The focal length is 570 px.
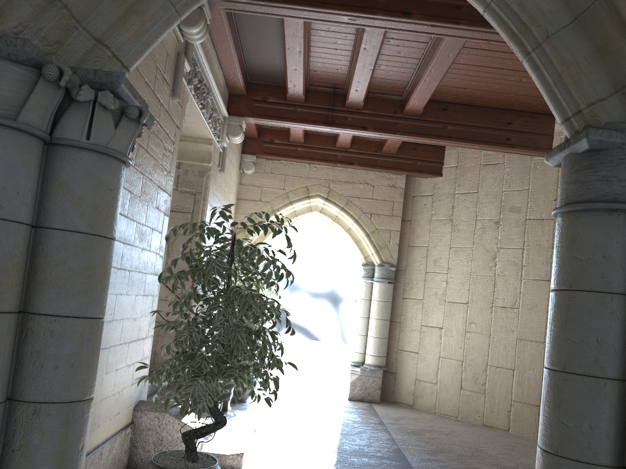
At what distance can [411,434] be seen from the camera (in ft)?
17.8

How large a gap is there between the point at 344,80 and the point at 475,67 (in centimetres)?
125

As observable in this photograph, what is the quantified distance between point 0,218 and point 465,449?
4.68 m

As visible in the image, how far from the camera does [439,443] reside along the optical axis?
5.16 m

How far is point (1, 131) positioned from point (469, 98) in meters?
4.94

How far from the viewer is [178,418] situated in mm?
3471

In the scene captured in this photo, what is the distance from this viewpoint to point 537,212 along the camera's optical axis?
20.7 ft

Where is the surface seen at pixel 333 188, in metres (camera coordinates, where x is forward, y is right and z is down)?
(7.33, 0.27, -0.59)

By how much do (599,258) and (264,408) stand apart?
483cm

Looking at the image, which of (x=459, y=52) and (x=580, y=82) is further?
(x=459, y=52)

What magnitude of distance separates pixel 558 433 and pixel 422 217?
232 inches

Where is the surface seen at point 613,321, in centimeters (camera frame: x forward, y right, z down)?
(153, 82, 24)

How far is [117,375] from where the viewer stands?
3079 millimetres

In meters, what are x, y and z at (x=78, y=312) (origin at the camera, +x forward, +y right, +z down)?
(1.54, -0.64, 0.22)

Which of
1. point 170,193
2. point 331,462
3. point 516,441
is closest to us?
point 170,193

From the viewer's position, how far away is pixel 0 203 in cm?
141

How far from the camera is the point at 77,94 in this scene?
1.53 meters

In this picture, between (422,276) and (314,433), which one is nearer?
(314,433)

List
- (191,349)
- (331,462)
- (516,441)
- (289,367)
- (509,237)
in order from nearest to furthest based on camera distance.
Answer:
1. (191,349)
2. (331,462)
3. (516,441)
4. (509,237)
5. (289,367)

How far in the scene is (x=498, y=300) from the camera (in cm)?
644

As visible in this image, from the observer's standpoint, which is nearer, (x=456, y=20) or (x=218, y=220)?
(x=456, y=20)

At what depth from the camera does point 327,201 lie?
24.0 feet

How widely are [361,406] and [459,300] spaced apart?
1.73 metres
